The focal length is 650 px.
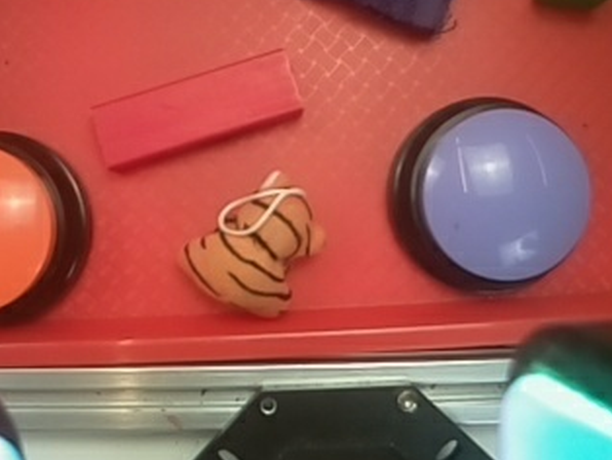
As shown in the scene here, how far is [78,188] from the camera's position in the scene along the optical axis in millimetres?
280

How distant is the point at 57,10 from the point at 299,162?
0.135 m

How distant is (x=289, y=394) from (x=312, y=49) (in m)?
0.156

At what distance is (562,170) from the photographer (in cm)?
26.9

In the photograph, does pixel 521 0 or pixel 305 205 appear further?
pixel 521 0

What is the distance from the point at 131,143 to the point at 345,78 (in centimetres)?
10.2

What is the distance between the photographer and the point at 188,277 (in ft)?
0.951

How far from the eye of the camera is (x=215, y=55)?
29.4cm

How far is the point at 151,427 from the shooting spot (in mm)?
286

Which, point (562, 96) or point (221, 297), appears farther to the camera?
point (562, 96)

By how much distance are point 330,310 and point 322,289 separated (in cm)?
1.0

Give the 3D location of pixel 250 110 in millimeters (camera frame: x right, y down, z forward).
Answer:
(-24, -52, 280)

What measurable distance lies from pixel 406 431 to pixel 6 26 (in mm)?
256

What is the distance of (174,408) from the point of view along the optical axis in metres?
0.285

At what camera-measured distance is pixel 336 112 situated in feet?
0.974

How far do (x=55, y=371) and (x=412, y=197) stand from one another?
174mm

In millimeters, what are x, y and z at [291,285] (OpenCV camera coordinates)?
(-7, 25, 293)

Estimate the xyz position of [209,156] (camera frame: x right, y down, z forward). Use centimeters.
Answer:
(-4.4, -3.3, 29.3)

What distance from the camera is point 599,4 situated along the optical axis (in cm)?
29.0

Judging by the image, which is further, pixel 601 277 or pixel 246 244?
pixel 601 277

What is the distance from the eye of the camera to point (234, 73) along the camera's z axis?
0.279 meters
